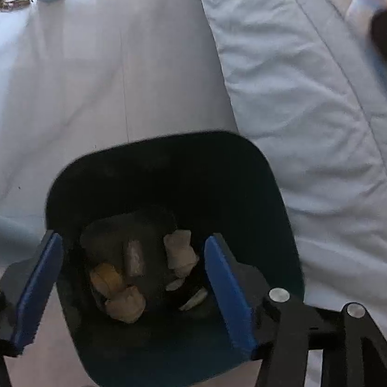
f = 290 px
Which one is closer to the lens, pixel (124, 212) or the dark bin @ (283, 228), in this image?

dark bin @ (283, 228)

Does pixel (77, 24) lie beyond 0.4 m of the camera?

yes

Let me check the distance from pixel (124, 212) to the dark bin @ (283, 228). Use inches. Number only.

11.1

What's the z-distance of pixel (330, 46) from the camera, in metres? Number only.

0.239

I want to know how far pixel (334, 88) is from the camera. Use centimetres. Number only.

24.1

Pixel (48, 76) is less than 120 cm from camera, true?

yes

